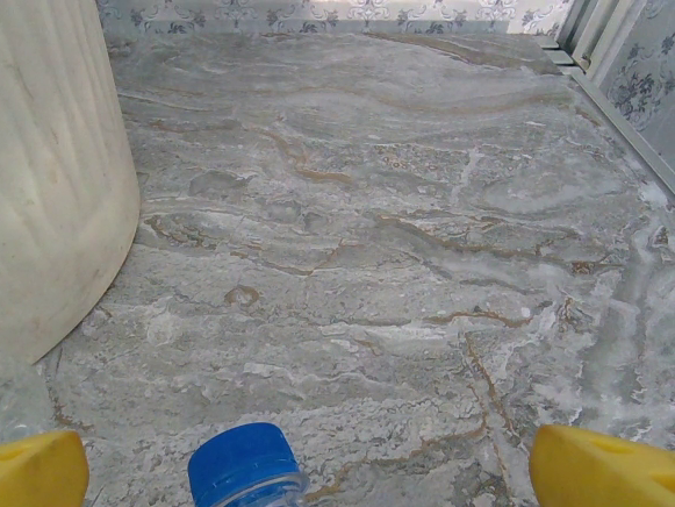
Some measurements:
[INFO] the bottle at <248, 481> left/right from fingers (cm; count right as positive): -1.6
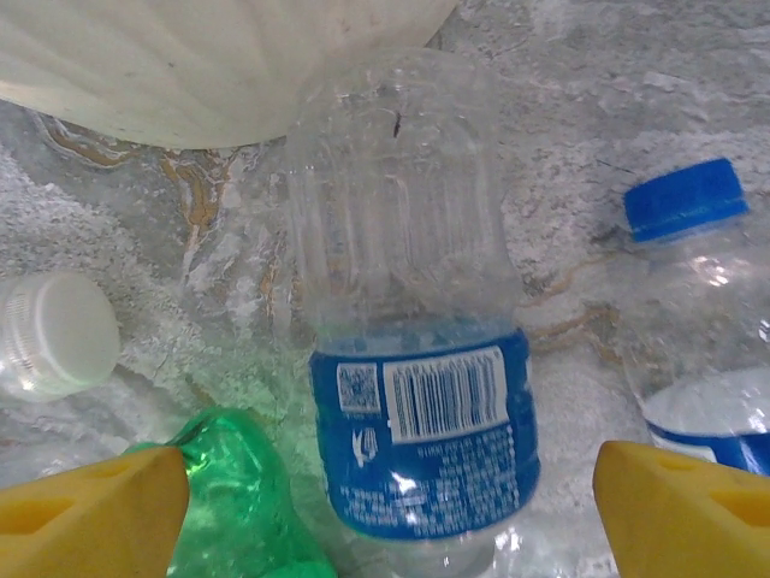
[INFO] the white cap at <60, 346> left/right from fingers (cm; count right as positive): -9.7
